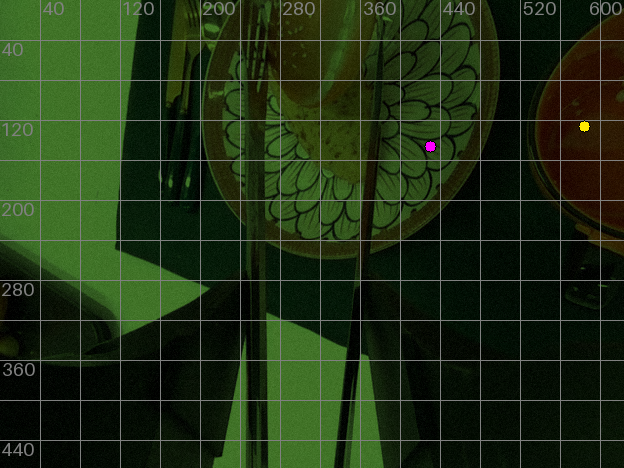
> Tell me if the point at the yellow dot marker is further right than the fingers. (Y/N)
Y.
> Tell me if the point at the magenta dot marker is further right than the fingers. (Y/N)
Y.
